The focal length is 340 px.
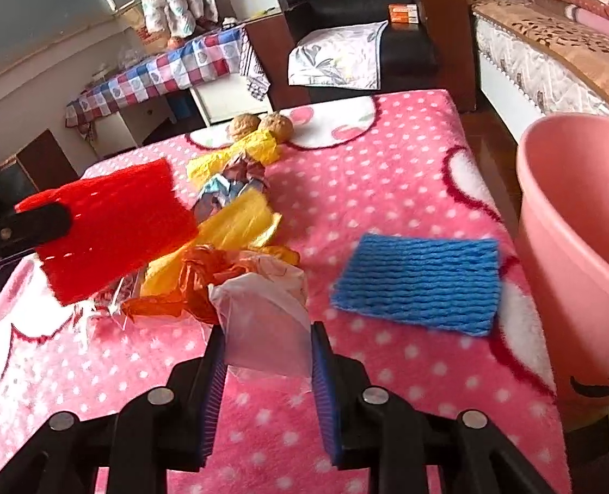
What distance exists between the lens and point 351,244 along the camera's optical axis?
21.7cm

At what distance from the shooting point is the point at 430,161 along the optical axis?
25.1cm

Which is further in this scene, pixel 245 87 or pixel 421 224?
pixel 245 87

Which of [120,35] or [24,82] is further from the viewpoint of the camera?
[120,35]

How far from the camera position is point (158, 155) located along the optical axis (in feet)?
1.308

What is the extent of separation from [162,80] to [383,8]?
1142 millimetres

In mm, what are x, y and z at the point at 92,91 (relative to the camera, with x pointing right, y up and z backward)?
(-1192, 911, -1487)

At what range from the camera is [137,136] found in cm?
177.0

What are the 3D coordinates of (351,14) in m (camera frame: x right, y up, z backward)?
(0.262, 1.131, -1.346)

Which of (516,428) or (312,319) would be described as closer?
(516,428)

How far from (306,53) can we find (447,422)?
1.383 m

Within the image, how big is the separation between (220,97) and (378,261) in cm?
156.4

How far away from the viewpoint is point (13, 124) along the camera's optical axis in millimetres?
1205

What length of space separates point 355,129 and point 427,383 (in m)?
0.258

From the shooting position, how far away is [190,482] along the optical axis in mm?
125

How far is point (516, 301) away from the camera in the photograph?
0.480 ft

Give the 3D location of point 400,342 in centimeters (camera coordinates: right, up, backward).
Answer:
(4.9, -4.8, -16.0)

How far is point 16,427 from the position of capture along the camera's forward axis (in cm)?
15.3

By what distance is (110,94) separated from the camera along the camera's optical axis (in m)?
1.481

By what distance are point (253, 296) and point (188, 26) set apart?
179.8 centimetres

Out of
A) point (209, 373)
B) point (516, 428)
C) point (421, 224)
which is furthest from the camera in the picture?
point (421, 224)

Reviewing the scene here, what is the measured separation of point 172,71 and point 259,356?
5.365ft

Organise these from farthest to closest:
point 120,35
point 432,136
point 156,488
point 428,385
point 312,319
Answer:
1. point 120,35
2. point 432,136
3. point 312,319
4. point 428,385
5. point 156,488
